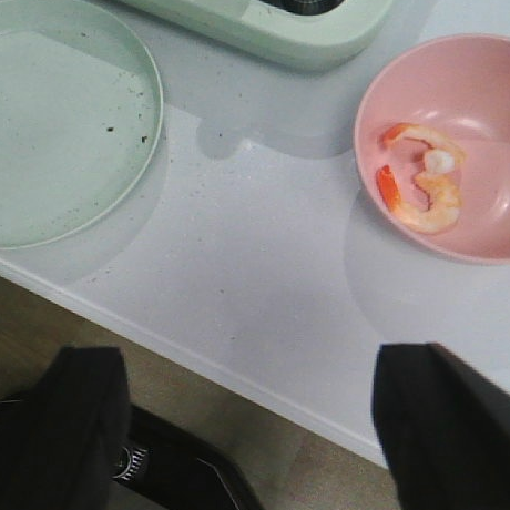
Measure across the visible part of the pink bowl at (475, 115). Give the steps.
Actual size ≈ 12.7 cm
Endpoints: (475, 34), (475, 261)
Apparent size = 261 - 34 = 227 px
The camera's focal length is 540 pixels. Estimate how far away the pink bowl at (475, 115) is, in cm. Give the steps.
Depth = focal length × actual size / apparent size = 540 × 12.7 / 227 = 30.2 cm
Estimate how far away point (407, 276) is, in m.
0.333
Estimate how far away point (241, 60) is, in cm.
38.3
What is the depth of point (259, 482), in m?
0.997
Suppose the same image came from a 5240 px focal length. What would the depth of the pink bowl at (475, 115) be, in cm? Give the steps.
Depth = focal length × actual size / apparent size = 5240 × 12.7 / 227 = 293.2 cm
